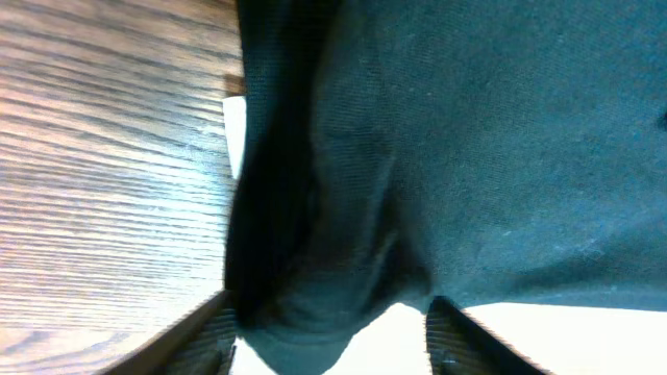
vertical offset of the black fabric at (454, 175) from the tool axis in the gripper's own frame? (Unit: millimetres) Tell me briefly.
Move the gripper 30 mm up.
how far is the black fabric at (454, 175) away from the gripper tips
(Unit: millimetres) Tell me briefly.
Distance is 54 mm.
